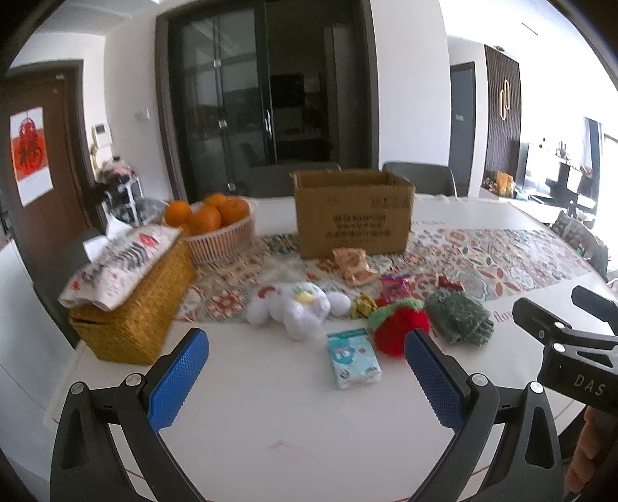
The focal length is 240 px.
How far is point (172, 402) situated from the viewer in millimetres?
68

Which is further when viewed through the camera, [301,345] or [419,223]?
[419,223]

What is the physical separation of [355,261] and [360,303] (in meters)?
0.10

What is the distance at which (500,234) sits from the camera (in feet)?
1.78

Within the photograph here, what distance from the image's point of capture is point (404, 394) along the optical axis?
0.773 ft

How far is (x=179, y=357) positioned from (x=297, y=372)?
22.5 centimetres

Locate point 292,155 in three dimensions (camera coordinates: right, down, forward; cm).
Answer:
(-10.3, -83.0, 170.6)

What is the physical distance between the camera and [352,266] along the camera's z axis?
1.376 feet

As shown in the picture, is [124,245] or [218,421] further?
[124,245]

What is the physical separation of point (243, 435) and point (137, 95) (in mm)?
2099

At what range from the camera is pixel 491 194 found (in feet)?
6.71

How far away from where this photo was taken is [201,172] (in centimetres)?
162.6

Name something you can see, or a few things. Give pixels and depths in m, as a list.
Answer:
- tissue pack [353,357]: 0.260 m
- wicker tissue box [131,294]: 0.277 m
- white plush toy [296,309]: 0.282 m
- red knitted strawberry [400,328]: 0.259 m
- open cardboard box [352,216]: 0.432 m

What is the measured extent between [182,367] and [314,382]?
0.721ft

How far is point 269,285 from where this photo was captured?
42.5cm

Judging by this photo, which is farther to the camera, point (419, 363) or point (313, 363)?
point (313, 363)

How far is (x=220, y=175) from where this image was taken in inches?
64.89

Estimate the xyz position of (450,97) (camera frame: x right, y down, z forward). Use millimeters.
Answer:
(1063, -1221, 1186)
